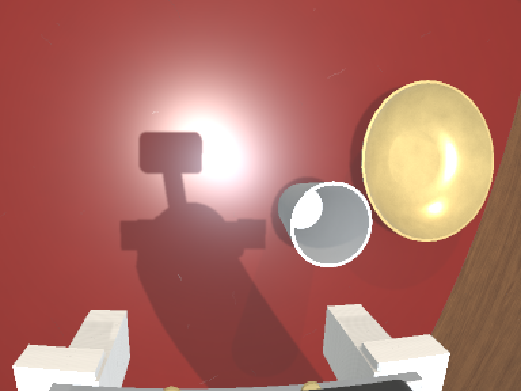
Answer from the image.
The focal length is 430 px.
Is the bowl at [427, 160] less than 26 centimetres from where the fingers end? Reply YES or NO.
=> NO
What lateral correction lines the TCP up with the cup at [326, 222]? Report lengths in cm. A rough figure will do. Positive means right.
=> 13
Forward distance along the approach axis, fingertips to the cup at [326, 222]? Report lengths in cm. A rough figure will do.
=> 30
